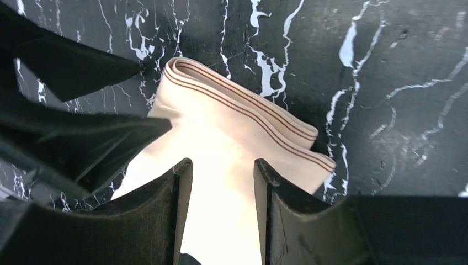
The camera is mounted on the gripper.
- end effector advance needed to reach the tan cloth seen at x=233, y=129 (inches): 2.0
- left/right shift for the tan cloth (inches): right 0.3
